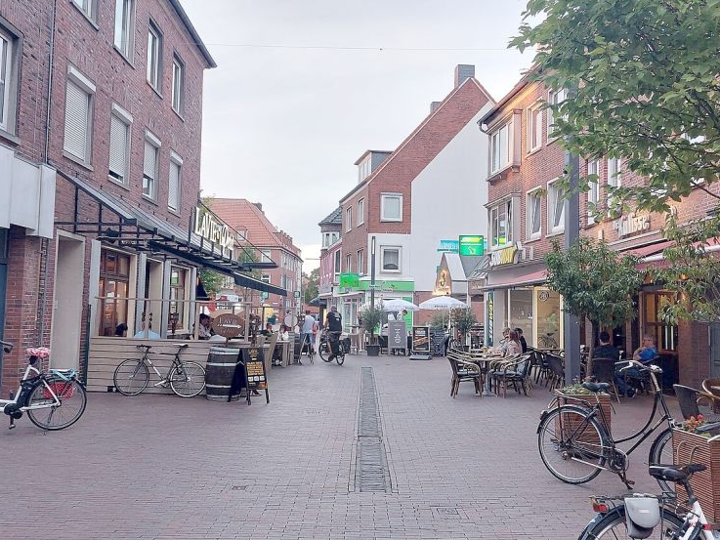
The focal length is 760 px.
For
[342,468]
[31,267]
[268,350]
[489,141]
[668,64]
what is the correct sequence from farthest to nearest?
1. [489,141]
2. [268,350]
3. [31,267]
4. [342,468]
5. [668,64]

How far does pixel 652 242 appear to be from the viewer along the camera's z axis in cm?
1550

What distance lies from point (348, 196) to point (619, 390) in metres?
37.5

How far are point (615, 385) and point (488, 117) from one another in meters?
15.2

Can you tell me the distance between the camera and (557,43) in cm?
570

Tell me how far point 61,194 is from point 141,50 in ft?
19.3

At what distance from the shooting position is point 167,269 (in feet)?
66.8

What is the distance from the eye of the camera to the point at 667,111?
18.0 feet

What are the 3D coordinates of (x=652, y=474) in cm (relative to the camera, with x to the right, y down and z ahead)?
(152, 107, 400)

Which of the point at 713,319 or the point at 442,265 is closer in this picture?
the point at 713,319

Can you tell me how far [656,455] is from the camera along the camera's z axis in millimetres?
6749

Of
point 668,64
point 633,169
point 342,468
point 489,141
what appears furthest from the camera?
point 489,141

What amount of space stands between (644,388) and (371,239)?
27.6 m

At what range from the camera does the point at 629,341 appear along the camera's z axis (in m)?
18.4

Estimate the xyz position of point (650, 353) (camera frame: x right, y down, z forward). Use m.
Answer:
(5.43, 1.57, 14.34)

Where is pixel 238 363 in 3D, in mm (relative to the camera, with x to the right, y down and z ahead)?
(-2091, 1618, 13120)

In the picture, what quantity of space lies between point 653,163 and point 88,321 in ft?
36.5

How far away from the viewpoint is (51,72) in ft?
41.0

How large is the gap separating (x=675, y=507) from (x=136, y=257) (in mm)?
15529

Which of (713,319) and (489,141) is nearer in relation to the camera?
(713,319)

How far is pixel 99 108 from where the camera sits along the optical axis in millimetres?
15053

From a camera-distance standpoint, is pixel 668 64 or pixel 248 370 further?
pixel 248 370

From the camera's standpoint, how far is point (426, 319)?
1657 inches
